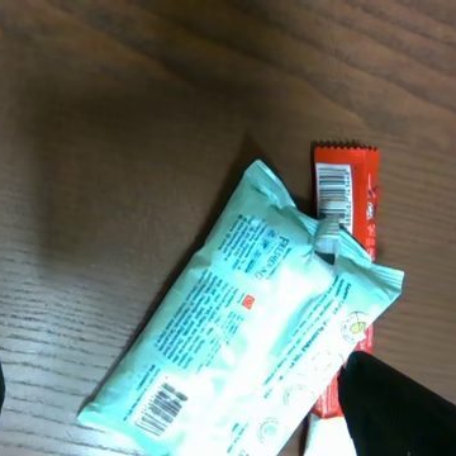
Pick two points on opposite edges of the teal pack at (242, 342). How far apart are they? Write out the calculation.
Real span ≈ 7.5 cm
Endpoints: (168, 291), (319, 394)
Span in the image = √((319 − 168)² + (394 − 291)²) = 183 px
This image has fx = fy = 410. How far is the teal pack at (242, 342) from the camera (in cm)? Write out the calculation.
Depth = focal length × real span ÷ span in the image = 410 × 7.5 ÷ 183 = 16.8 cm
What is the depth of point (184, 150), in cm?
17.6
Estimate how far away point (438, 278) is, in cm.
20.1
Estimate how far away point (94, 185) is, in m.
0.172
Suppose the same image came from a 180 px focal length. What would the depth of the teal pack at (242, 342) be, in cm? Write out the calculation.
Depth = focal length × real span ÷ span in the image = 180 × 7.5 ÷ 183 = 7.4 cm
